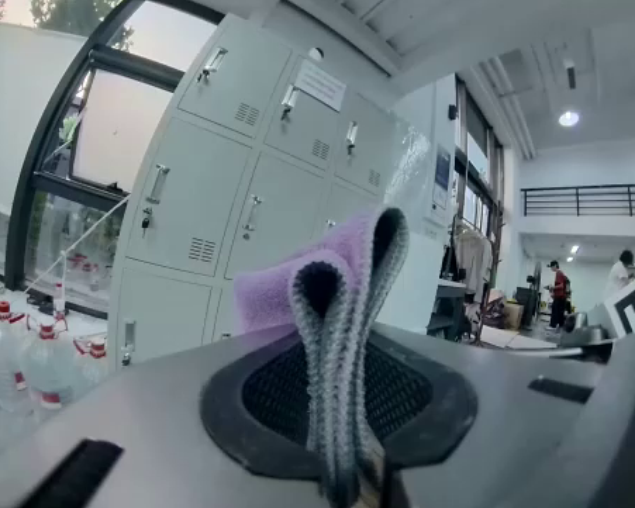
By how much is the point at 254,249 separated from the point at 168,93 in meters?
1.269

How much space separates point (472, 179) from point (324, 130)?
3.578 m

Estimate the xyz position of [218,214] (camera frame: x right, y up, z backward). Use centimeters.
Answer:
(-29.3, 11.0, -59.1)

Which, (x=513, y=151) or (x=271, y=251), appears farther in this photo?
(x=513, y=151)

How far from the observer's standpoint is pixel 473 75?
2549mm

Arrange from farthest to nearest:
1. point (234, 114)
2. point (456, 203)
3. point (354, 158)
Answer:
point (456, 203), point (354, 158), point (234, 114)

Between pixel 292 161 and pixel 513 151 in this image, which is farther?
pixel 513 151

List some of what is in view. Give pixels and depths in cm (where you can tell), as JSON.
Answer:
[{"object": "locker doors", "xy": [204, 192], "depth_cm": 56.0}, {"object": "folded cloth", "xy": [296, 282]}]

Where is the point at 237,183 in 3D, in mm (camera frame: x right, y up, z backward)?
(-247, 209, -601)

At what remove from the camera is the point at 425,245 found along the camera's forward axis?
1.029 meters

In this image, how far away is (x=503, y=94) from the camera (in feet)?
8.890

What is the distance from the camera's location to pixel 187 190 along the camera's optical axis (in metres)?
0.536

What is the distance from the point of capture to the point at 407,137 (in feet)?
3.412

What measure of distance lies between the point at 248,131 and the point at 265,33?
433 mm

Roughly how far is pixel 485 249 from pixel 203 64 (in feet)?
9.865

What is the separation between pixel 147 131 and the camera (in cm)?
96.0

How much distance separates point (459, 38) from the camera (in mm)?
836

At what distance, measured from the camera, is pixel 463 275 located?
2258 mm
